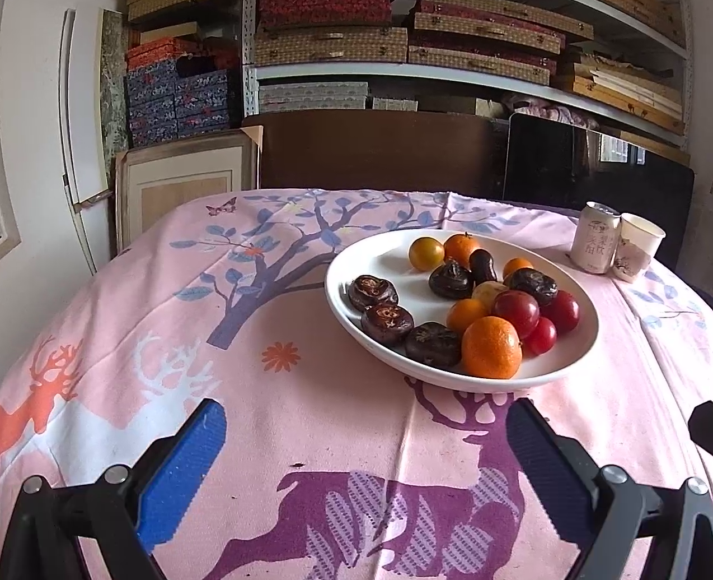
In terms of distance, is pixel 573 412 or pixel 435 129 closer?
pixel 573 412

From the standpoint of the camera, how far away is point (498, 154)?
108.2 centimetres

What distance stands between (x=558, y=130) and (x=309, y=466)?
1.235 meters

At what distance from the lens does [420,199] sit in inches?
22.93

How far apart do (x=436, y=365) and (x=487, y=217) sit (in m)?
0.391

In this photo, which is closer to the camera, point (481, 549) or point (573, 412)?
point (481, 549)

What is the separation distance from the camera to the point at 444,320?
0.298 metres

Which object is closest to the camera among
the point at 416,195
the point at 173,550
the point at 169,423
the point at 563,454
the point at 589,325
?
the point at 563,454

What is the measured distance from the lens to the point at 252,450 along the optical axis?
0.191m

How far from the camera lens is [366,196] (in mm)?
605

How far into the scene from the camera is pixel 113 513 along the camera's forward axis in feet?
0.157

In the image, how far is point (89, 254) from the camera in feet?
3.553

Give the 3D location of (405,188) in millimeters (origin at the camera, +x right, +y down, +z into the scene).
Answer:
(171, -361, 1173)

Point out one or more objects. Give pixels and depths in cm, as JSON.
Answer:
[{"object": "white plate", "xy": [583, 352], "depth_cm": 22.0}]

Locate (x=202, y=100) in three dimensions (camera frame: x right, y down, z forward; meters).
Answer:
(-0.614, -0.758, 1.124)

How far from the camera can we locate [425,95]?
3.778ft

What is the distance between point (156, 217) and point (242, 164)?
41.5cm

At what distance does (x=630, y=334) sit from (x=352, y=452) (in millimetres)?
316
